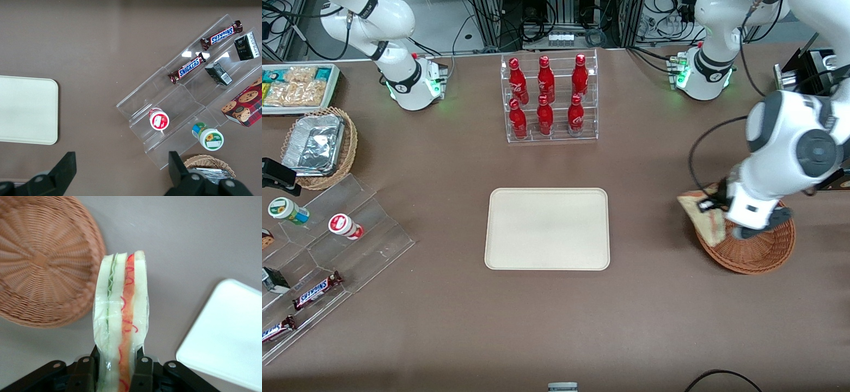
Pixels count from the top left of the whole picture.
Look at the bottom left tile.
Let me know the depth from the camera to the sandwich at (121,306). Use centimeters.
12.8 cm

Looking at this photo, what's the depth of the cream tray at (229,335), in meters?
0.430 m

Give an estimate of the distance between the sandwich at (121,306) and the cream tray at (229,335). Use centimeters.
41.9 cm

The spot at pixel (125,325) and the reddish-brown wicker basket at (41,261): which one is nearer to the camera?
The spot at pixel (125,325)

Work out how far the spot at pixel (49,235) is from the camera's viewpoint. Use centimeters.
33.2 cm

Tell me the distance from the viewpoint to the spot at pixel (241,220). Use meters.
0.345 m

